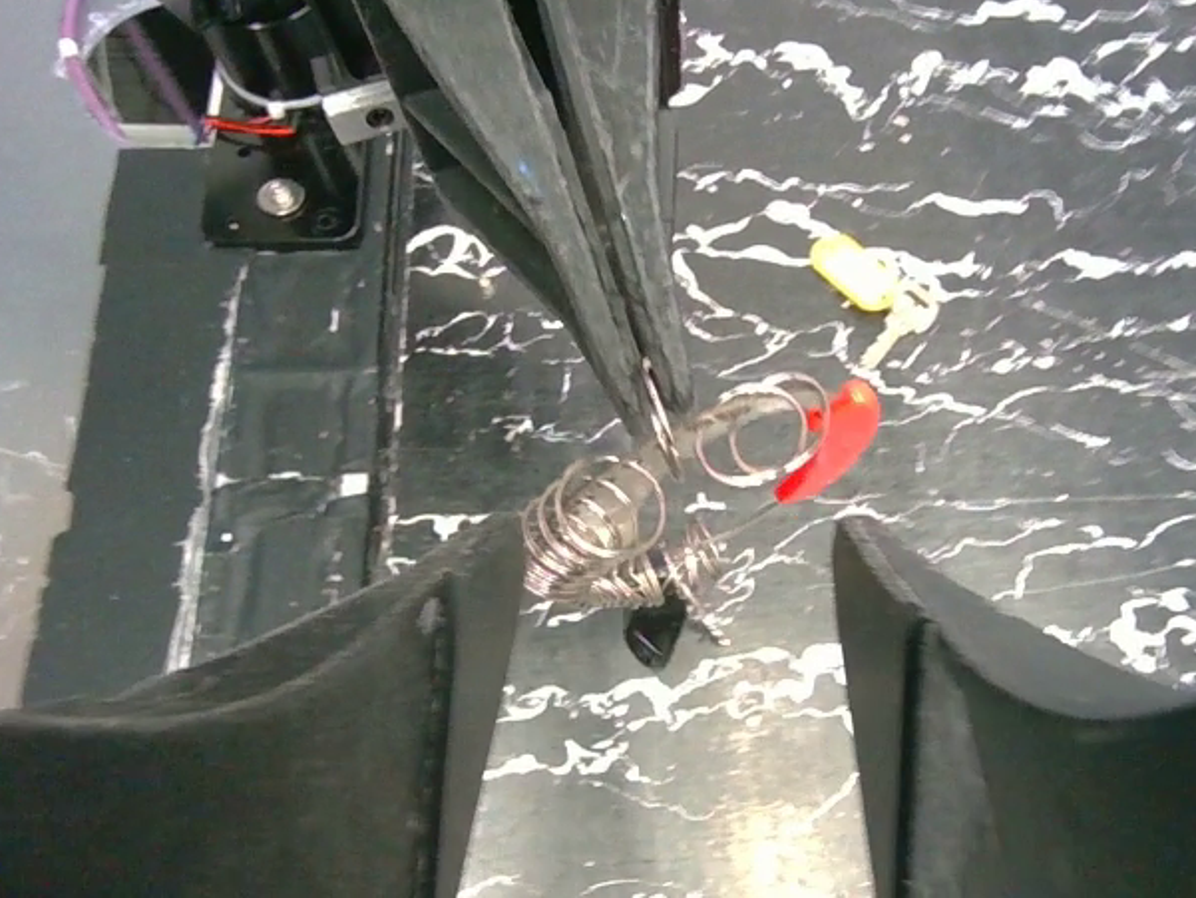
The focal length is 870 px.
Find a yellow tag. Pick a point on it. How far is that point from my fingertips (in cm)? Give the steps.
Where the fingertips would meet: at (674, 531), depth ≈ 14.9 cm
Yellow tag: at (856, 269), depth ≈ 42.3 cm
Forward = object depth - fingertip depth = 42.3 - 14.9 = 27.4 cm
Right of the fingertips ≈ 7.5 cm
Down from the fingertips ≈ -9.5 cm
Total distance = sqrt(forward^2 + right^2 + down^2) = sqrt(27.4^2 + 7.5^2 + (-9.5)^2) = 30.0 cm
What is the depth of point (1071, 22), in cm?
51.4
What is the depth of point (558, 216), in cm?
14.2
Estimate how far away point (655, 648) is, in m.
0.347
